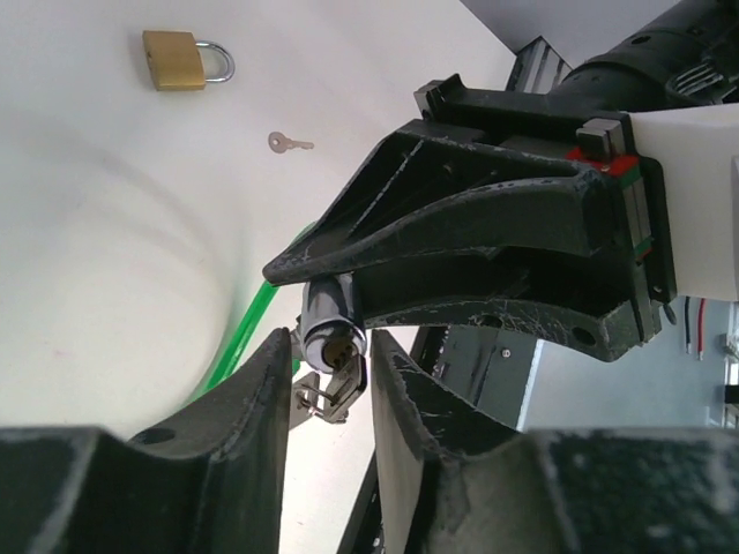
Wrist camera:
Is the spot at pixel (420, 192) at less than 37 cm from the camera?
yes
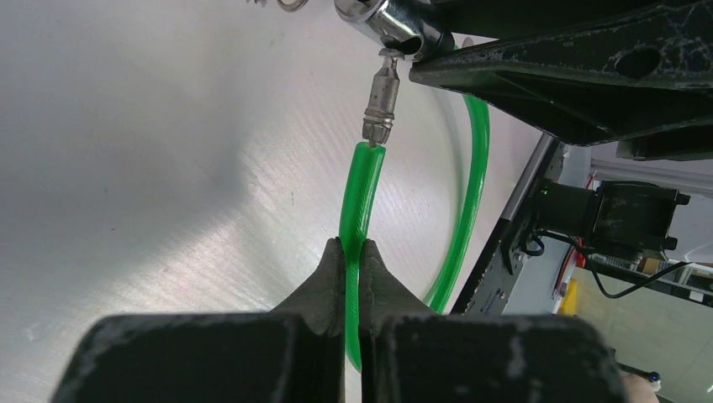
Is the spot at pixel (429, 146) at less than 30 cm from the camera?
yes
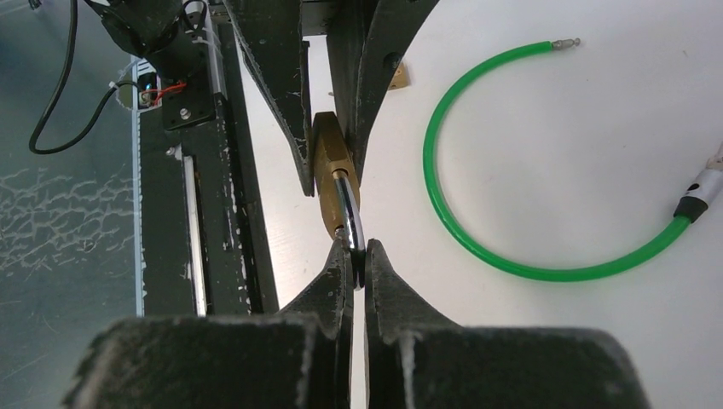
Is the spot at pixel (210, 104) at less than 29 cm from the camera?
no
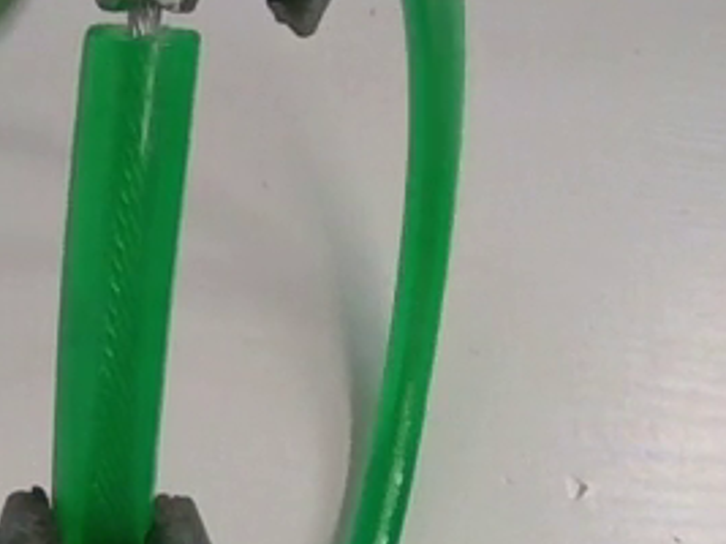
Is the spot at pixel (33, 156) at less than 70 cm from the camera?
yes
